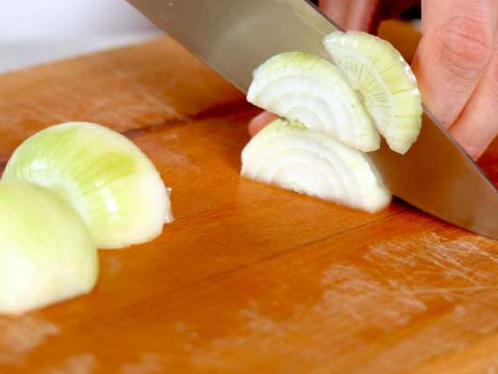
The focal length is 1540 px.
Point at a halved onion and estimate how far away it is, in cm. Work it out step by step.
Pixel: (96, 181)
Edges: (28, 139), (165, 221)
Span in the image = √((165 − 28)² + (221 − 139)²) = 160 px
Physical span ≈ 6.4 cm
Distance = focal length × physical span ÷ span in the image = 1540 × 6.4 ÷ 160 = 61.6 cm
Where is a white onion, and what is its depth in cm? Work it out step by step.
Pixel: (312, 165)
Edges: (249, 144), (389, 193)
Span in the image = √((389 − 249)² + (193 − 144)²) = 148 px
Physical span ≈ 6.5 cm
Distance = focal length × physical span ÷ span in the image = 1540 × 6.5 ÷ 148 = 67.6 cm
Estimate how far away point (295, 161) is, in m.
0.680
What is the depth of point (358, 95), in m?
0.655
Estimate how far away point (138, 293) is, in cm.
59.4
